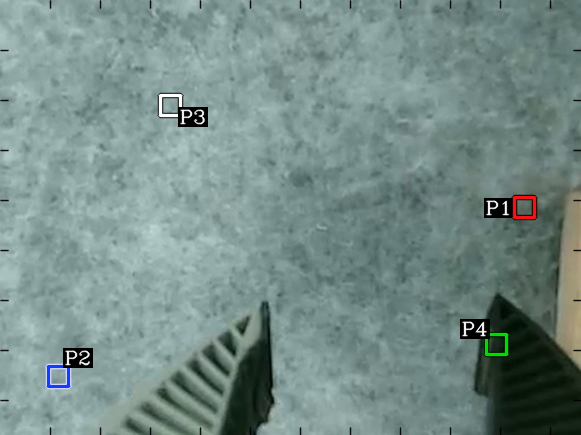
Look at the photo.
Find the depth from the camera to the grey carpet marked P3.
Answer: Around 13.3 centimetres.
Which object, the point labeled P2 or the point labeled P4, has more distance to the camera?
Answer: The point labeled P2 sits farther back.
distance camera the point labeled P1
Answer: Roughly 13.3 centimetres.
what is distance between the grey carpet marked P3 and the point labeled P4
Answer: Just about 7.6 centimetres.
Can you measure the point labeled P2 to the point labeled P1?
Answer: It comes to 10.2 centimetres.
